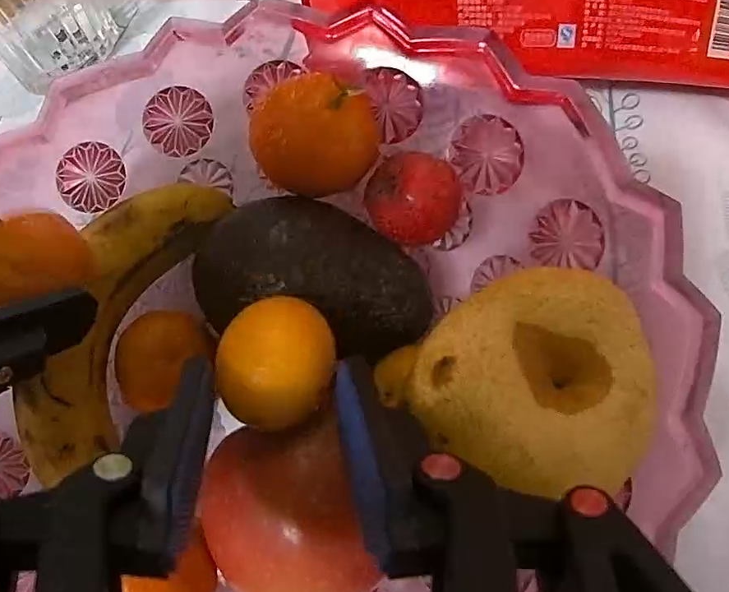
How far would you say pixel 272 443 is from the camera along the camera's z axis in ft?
0.42

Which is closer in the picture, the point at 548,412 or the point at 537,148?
the point at 548,412

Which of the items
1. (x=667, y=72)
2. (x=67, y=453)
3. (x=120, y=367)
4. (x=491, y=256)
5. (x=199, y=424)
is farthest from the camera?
(x=667, y=72)

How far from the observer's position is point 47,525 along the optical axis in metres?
0.06

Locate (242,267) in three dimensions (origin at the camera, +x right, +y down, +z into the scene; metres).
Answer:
(-0.038, -0.009, 0.154)

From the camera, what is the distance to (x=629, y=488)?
0.418 feet

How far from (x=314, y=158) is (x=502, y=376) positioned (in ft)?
0.30

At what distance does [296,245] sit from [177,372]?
6.0cm

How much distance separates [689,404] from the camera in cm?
12.3

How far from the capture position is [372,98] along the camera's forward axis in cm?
18.2

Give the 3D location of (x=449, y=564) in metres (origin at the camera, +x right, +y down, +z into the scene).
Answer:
(0.013, 0.037, 0.062)

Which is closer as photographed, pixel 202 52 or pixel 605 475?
pixel 605 475

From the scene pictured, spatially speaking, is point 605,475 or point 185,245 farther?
point 185,245

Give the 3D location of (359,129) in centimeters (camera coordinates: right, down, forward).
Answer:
(-0.1, -5.4, 15.8)

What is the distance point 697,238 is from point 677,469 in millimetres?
139

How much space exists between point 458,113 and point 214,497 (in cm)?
15.3

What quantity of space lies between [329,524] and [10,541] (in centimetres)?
7.7

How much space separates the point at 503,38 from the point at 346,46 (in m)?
0.07

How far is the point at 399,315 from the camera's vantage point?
16.3cm

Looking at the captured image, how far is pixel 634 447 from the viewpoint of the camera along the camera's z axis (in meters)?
0.10

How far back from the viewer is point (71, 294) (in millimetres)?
114

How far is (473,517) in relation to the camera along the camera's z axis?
7.1cm

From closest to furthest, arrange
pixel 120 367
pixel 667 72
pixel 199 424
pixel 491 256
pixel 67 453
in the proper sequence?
pixel 199 424 → pixel 67 453 → pixel 120 367 → pixel 491 256 → pixel 667 72
